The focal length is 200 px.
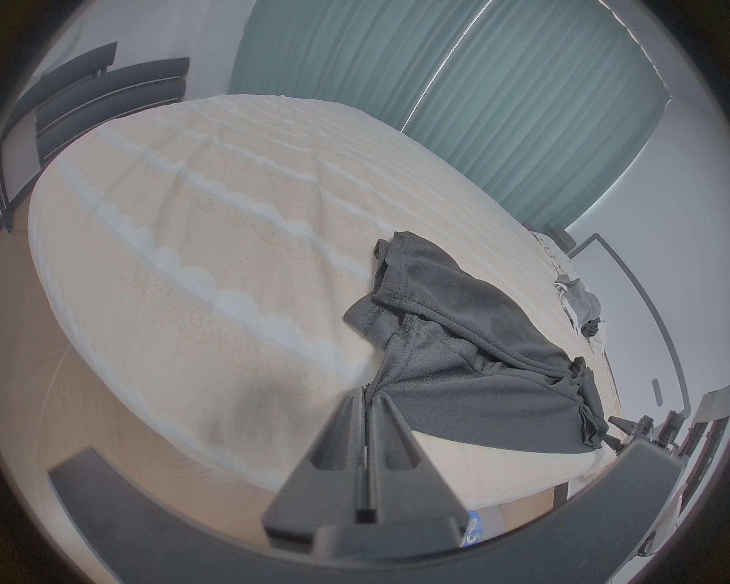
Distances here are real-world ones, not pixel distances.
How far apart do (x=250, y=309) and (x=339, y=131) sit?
0.480 meters

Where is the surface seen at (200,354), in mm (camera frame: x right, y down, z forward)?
(-78, 30, 75)

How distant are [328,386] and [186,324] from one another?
8.0cm

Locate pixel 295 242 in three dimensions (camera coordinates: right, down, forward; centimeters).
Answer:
(-4.9, -3.5, 13.4)

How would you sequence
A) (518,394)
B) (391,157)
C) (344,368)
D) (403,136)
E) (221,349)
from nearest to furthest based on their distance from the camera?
(221,349)
(344,368)
(518,394)
(391,157)
(403,136)

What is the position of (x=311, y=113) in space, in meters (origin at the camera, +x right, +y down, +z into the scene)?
(-0.143, -0.488, 0.413)

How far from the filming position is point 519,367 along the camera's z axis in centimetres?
13.8

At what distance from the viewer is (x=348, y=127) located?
0.448 metres

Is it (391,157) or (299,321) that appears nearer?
(299,321)

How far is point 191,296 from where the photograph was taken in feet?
0.278

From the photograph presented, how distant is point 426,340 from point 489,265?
0.252 metres

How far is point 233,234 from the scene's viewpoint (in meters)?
0.114

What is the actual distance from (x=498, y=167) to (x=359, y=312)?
1779mm

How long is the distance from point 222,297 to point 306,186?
139mm

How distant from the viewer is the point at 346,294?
0.435ft

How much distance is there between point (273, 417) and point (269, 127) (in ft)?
1.219

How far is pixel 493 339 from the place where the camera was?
0.430 ft

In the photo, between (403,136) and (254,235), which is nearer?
(254,235)

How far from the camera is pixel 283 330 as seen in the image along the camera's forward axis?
10.0 cm

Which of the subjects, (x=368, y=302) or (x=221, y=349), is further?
(x=368, y=302)

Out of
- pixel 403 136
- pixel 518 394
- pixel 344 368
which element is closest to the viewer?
pixel 344 368

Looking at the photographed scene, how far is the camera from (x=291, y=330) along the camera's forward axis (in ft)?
0.333

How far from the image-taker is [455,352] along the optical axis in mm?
117
